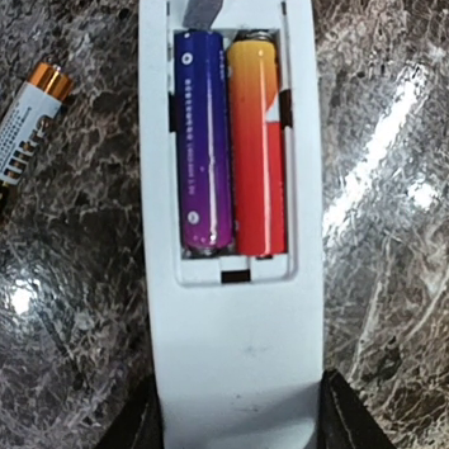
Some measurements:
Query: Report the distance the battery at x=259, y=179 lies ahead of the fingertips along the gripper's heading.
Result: 1.2 centimeters.
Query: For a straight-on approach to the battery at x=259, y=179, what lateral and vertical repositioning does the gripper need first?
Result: Right by 0.3 centimeters, up by 5.0 centimeters.
